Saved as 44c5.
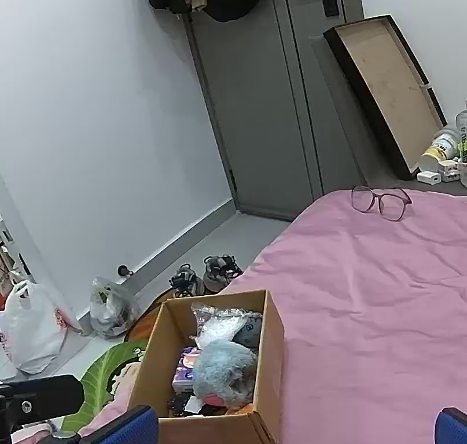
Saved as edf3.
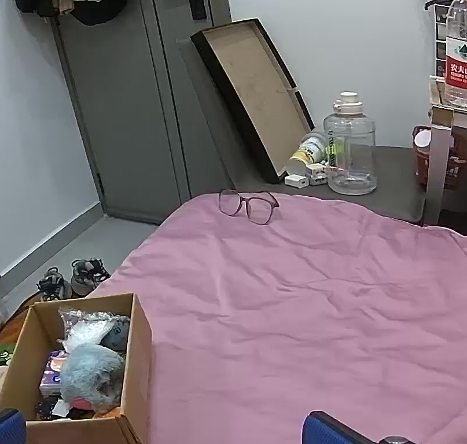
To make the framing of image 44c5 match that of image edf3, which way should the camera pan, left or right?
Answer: Right.
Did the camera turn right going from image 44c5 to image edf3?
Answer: Yes.
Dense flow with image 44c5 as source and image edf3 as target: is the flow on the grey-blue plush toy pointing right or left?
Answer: Left.
